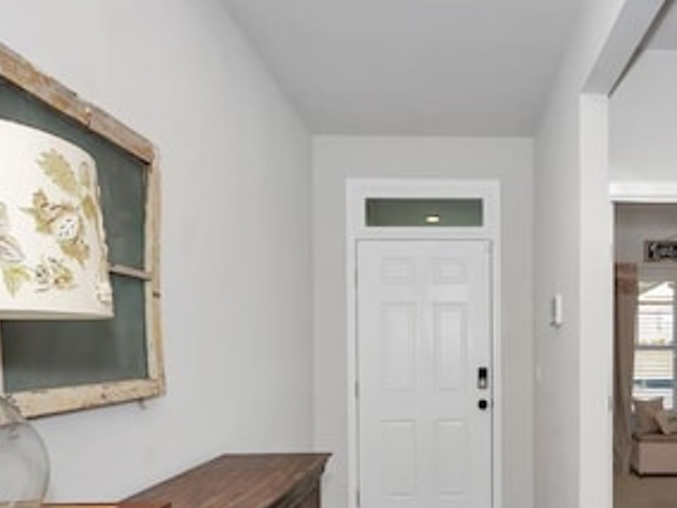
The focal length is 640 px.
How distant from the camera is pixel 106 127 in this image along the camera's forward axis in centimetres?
187

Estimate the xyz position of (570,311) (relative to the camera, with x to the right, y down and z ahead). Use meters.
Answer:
(1.04, 0.25, 2.70)

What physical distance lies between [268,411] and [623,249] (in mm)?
5208

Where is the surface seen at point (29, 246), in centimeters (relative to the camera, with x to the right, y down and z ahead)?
(-36, 0, 92)

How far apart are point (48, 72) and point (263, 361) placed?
174cm

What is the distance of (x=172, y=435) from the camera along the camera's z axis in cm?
215

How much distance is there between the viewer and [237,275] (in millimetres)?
2897

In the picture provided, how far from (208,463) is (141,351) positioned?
1.96ft

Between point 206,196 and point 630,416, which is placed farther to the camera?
point 630,416

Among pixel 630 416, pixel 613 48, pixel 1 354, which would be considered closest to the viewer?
pixel 1 354

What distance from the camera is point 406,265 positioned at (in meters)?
4.28

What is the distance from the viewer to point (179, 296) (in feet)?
7.58

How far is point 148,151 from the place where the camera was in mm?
2098

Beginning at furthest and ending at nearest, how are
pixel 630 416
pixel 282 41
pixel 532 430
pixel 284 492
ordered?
pixel 630 416 > pixel 532 430 > pixel 282 41 > pixel 284 492

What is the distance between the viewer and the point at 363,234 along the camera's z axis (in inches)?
171

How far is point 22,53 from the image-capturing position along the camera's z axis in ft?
5.40

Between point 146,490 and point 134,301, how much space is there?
0.54m

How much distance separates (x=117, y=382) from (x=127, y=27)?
0.99 m

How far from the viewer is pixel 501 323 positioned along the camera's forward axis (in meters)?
4.08

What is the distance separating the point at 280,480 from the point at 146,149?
1.04 m

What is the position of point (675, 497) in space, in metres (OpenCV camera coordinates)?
(2.93, 2.12, 4.88)

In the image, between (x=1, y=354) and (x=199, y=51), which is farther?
(x=199, y=51)

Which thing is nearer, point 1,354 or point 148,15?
point 1,354
